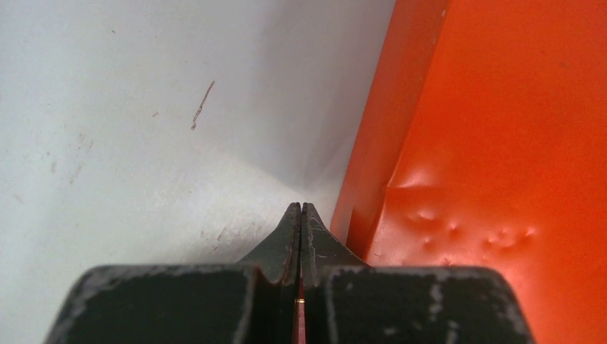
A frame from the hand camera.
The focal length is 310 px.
The spot at 137,306 is at a depth of 3.1 cm.
The estimated depth of the spot at 120,175 from the camera is 15.5 cm.
From the camera's viewpoint, the farther of the spot at 210,261 and the spot at 556,218 is the spot at 210,261.
